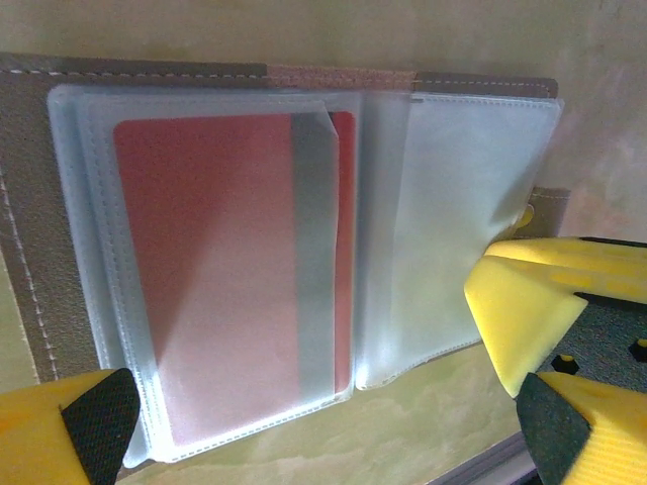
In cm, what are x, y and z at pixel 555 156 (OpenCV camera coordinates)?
(9.2, -3.4, 15.6)

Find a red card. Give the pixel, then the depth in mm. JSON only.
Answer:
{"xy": [217, 273], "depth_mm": 96}

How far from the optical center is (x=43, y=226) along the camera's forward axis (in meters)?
0.086

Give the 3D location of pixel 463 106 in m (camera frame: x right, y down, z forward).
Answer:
(0.040, -0.039, 0.114)

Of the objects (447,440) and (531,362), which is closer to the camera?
(531,362)

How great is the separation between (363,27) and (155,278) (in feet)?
0.271

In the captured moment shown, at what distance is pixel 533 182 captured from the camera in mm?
151

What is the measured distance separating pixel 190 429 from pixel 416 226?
0.285 feet

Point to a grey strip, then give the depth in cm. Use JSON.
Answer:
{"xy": [313, 253], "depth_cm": 10.7}

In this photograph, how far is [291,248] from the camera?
0.103 meters

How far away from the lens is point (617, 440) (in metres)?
0.063

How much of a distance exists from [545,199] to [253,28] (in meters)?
0.132

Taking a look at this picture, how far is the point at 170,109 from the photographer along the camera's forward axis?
8.1 cm

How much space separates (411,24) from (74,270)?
0.356ft

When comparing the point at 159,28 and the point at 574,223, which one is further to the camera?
the point at 574,223

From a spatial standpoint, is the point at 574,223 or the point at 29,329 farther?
the point at 574,223

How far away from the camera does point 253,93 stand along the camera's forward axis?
0.304 feet

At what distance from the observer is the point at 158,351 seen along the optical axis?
9.6 centimetres

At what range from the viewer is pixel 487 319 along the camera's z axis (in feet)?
0.418
